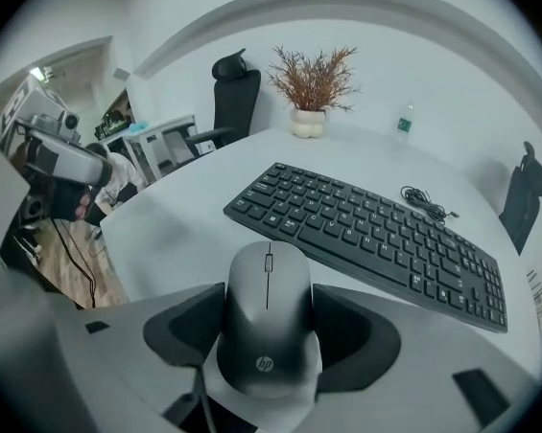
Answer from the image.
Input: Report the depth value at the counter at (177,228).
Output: around 0.155 m
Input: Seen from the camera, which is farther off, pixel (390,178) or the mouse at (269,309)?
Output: pixel (390,178)
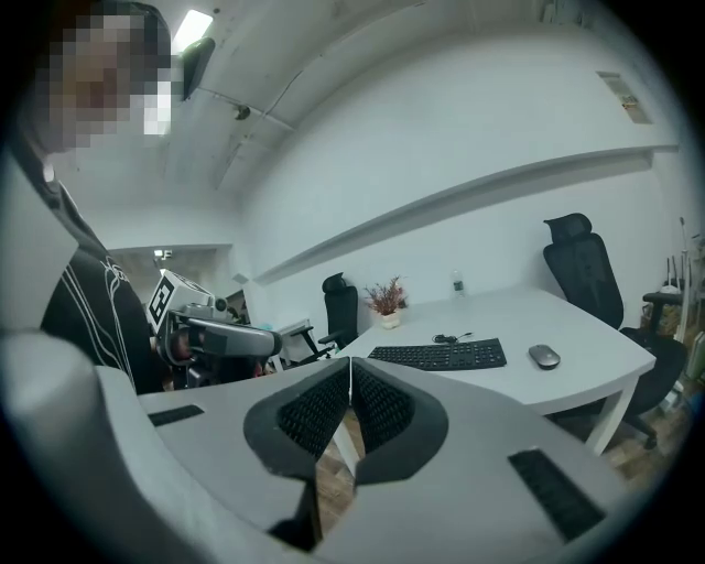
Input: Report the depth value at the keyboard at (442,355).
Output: around 0.443 m
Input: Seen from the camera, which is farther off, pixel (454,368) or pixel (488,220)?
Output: pixel (488,220)
